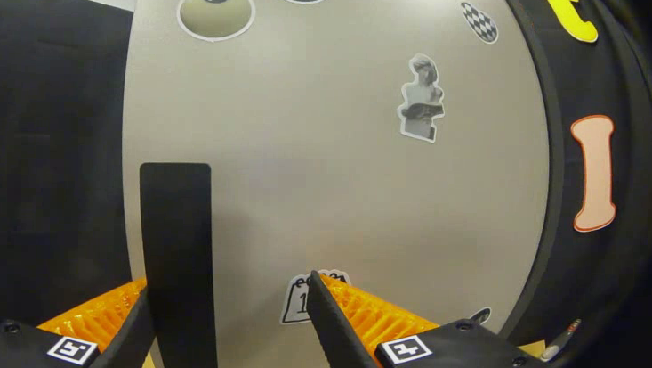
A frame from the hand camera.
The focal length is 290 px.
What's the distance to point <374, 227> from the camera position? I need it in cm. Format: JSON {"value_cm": 17.4}
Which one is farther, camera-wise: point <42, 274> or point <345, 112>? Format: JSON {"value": "point <42, 274>"}
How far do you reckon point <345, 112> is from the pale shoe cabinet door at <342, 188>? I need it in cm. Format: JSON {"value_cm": 4.9}
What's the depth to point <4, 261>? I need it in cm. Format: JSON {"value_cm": 38.5}
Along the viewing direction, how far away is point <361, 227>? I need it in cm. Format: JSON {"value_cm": 17.1}
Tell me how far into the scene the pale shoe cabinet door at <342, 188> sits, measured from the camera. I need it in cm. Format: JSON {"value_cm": 16.5}
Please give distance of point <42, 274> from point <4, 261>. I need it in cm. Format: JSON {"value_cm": 12.8}
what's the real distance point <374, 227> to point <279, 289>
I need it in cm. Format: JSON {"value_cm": 6.8}
